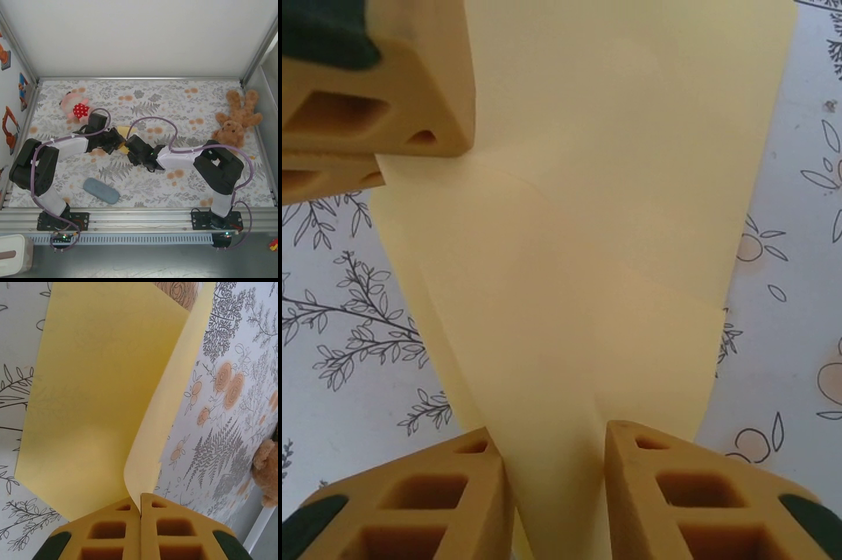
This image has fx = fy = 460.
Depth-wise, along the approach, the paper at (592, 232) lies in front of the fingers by 43 mm.
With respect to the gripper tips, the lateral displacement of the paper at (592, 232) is 8 mm to the right.
